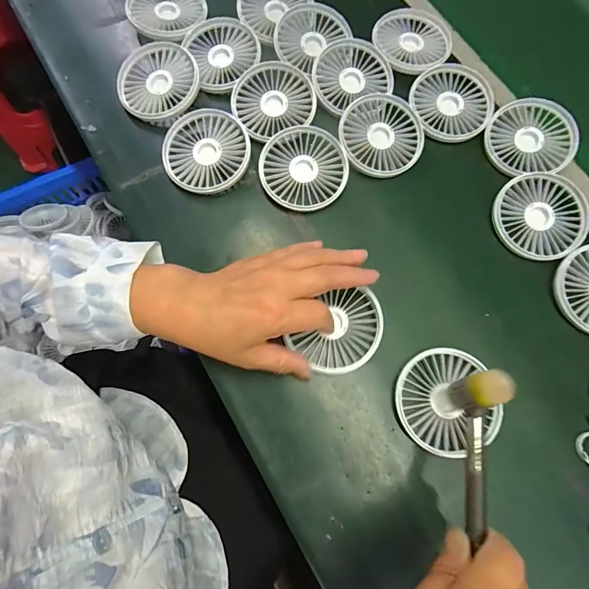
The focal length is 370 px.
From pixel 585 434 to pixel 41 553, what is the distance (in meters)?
0.395

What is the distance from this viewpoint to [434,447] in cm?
30.3

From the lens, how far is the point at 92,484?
0.242 metres

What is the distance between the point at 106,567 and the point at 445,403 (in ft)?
0.882

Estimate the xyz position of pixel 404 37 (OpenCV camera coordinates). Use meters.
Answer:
(0.123, -0.288, 0.415)

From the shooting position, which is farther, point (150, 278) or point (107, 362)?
point (107, 362)

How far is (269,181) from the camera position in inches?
14.52

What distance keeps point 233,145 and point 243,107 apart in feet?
0.166

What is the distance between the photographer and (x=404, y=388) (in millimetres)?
318

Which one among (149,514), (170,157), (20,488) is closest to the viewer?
(20,488)

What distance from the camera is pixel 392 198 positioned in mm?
369

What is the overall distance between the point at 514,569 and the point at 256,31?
20.36 inches

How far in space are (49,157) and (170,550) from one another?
116.7 cm

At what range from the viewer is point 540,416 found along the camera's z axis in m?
0.322

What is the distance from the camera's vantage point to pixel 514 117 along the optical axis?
1.266ft

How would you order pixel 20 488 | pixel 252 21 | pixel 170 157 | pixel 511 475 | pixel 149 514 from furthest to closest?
pixel 252 21 → pixel 170 157 → pixel 511 475 → pixel 149 514 → pixel 20 488

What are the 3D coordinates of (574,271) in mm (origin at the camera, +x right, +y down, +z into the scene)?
(257, -22, 340)

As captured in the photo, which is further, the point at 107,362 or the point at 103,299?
the point at 107,362

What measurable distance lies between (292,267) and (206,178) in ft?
0.514

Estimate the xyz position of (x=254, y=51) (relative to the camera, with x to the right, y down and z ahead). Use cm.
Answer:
(-4.4, -26.5, 40.4)

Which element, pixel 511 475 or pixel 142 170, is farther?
pixel 142 170

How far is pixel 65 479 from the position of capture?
0.225 metres

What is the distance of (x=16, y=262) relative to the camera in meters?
0.290
